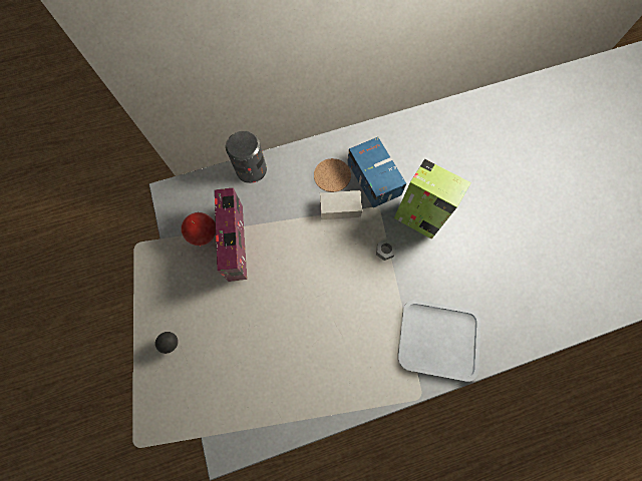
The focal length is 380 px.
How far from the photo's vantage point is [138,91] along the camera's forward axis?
0.896 metres

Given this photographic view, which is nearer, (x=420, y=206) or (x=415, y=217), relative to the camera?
(x=420, y=206)

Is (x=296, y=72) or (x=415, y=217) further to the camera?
(x=296, y=72)

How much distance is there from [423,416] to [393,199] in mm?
949

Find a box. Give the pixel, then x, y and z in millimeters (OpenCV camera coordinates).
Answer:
[376,171], at (123, -152, 835)

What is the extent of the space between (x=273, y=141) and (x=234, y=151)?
18.54 inches

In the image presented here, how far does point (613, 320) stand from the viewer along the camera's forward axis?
2.571 ft

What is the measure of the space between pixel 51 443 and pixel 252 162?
138.0 cm

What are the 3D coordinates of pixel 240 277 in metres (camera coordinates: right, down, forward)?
(-0.170, 0.077, 0.795)

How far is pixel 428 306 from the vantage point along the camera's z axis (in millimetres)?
788

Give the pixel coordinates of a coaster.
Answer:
(332,174)

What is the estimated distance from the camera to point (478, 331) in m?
0.767

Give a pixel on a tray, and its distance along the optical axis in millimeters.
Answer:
[439, 340], 771 millimeters

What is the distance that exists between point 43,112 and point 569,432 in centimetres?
271.2

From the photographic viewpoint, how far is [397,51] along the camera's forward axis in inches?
41.44

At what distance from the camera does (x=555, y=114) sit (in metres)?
0.952

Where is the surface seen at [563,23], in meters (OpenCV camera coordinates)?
(0.754, -0.676, 1.174)

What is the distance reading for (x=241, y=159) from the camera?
0.796 metres

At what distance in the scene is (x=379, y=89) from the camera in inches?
46.44

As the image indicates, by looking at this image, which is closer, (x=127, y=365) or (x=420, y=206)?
(x=420, y=206)
